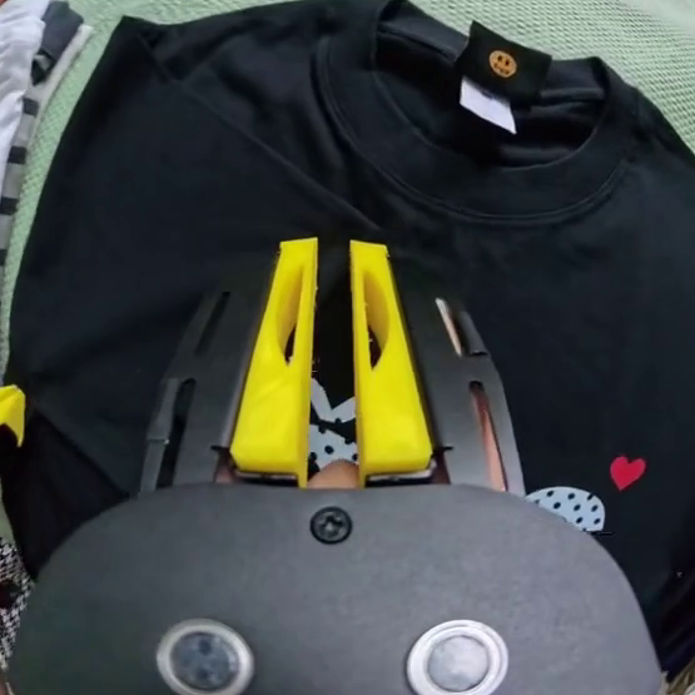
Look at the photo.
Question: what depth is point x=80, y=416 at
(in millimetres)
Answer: I'd say 167mm.

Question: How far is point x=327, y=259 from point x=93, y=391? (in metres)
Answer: The distance is about 0.15m.

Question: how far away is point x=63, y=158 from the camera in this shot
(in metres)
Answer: It's about 0.14m away.

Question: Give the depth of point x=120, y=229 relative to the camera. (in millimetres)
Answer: Roughly 154mm.

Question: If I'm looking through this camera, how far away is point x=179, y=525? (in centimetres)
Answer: 5cm, roughly.

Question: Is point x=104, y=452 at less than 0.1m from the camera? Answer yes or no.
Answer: no

